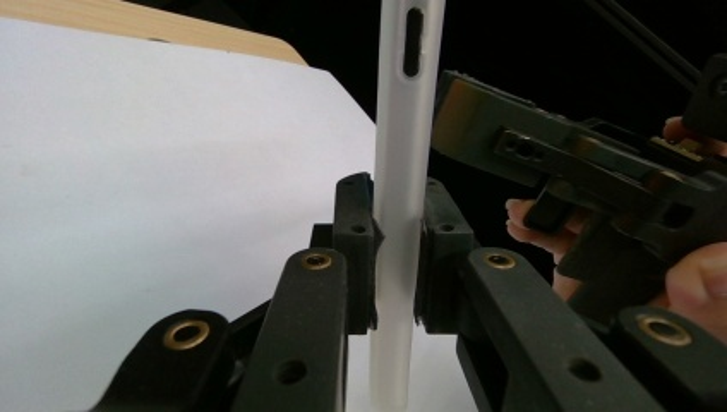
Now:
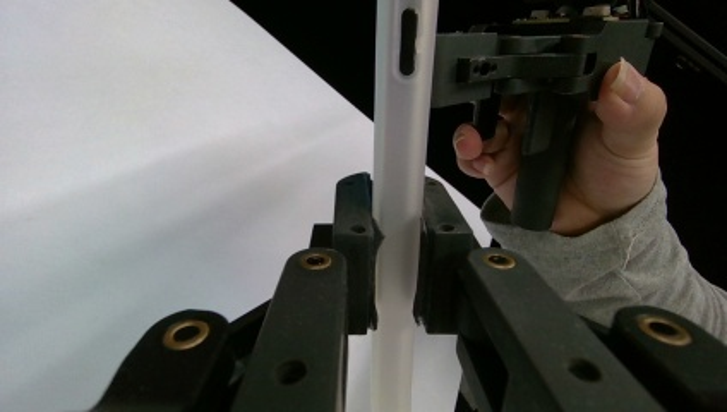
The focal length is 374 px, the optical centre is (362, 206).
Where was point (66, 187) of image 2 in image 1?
[179, 261]
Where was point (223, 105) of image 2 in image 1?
[315, 183]
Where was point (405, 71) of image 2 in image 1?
moved
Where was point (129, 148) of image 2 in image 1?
[234, 223]
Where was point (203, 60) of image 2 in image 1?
[303, 136]
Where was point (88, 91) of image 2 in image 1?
[209, 164]
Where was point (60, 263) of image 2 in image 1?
hidden
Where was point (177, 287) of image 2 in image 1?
hidden
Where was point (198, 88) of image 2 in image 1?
[296, 164]
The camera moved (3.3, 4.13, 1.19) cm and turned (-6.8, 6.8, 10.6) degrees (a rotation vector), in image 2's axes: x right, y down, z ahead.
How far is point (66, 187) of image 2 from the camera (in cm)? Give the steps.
Same point in image 1: (179, 261)
Lens distortion: small
Without the rotation = (179, 261) rotated by (6.8, -6.8, -10.6) degrees = (134, 257)
Shift in y = 257 - 187 = 70 px
Pixels from centre = 257 - 206 = 51 px
Depth = (focal length × move down - pixels from centre × move ahead) / shift = (374 × 4.13 - 51 × 1.19) / 70 = (1544.62 - 60.69) / 70 = 1483.93 / 70 = 21.2 cm
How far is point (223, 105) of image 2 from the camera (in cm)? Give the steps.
Same point in image 1: (315, 183)
Lens distortion: small
Without the rotation = (315, 183) rotated by (6.8, -6.8, -10.6) degrees = (260, 151)
Shift in y = 151 - 105 = 46 px
Pixels from centre = 151 - 206 = -55 px
Depth = (focal length × move down - pixels from centre × move ahead) / shift = (374 × 4.13 - (-55) × 1.19) / 46 = (1544.62 - (-65.45)) / 46 = 1610.07 / 46 = 35.0 cm
